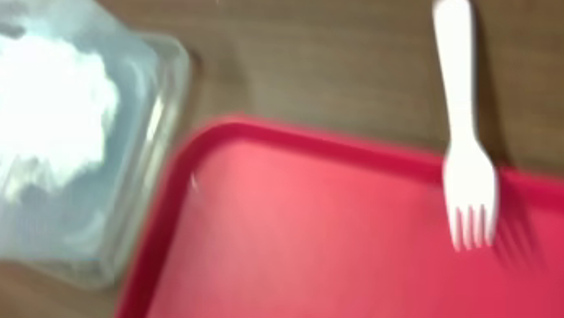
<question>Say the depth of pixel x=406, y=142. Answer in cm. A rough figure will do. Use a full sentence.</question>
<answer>From the lens, pixel x=406, y=142 is about 31 centimeters away.</answer>
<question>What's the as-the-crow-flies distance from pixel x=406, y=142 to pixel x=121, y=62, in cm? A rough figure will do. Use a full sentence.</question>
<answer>Pixel x=121, y=62 lies at a distance from pixel x=406, y=142 of about 23 centimeters.</answer>
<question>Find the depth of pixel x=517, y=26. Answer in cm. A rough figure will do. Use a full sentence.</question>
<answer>In camera coordinates, pixel x=517, y=26 has a depth of 30 centimeters.</answer>
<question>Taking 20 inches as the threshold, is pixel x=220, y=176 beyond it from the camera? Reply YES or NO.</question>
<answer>NO</answer>
